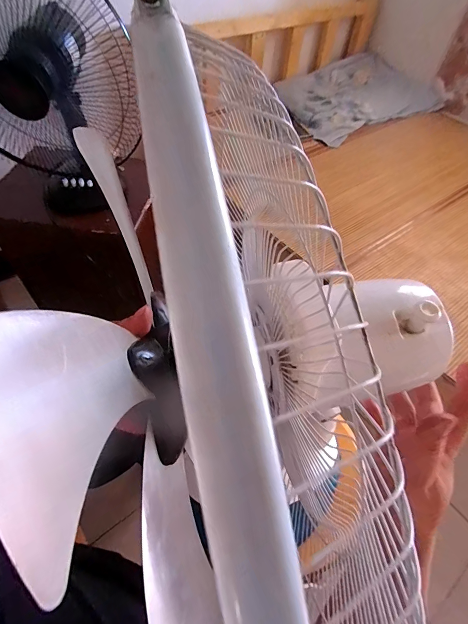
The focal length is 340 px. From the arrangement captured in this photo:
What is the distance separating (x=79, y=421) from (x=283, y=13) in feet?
5.682

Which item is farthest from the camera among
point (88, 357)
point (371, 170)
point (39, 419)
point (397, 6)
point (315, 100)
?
point (397, 6)

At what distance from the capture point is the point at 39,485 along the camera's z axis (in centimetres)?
11.7

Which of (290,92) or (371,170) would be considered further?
(290,92)

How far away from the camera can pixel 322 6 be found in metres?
1.423

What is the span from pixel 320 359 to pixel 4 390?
164 mm

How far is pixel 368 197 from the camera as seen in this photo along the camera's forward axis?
3.686 ft

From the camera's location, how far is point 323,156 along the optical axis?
1.248 meters

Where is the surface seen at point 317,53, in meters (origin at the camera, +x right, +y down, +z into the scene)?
(0.379, -1.172, 1.544)

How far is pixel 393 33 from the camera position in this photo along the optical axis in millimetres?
1641

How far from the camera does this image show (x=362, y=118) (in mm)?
1481

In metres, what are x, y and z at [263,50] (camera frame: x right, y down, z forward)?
(0.119, -1.058, 1.381)

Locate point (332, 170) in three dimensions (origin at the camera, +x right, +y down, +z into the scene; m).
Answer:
(0.335, -0.482, 1.162)

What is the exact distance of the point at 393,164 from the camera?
4.142 ft

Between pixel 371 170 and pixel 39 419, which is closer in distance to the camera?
pixel 39 419

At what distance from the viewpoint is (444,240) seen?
1005 millimetres

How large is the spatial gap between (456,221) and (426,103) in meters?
0.910

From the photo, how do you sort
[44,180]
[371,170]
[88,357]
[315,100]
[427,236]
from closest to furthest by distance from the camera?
[88,357] → [44,180] → [427,236] → [371,170] → [315,100]

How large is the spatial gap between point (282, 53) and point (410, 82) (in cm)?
71.1

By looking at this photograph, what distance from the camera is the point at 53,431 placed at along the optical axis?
5.15 inches

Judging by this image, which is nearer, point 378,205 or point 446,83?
point 378,205

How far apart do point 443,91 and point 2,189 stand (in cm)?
184.0

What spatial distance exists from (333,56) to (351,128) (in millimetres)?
463
